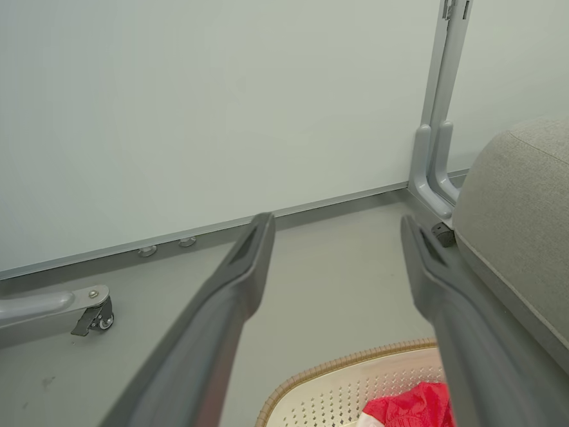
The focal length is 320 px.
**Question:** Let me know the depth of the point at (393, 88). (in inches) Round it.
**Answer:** 26 inches or so.

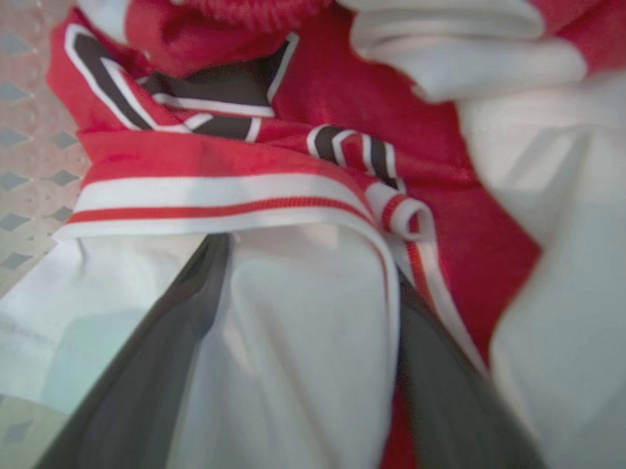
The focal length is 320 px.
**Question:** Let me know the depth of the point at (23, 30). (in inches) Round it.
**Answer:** 3 inches or so.

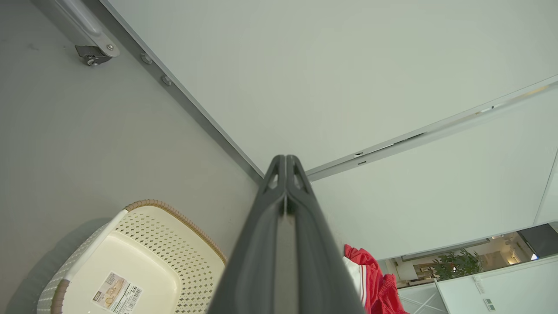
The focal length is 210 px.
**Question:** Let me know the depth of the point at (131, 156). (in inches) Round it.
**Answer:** 21 inches or so.

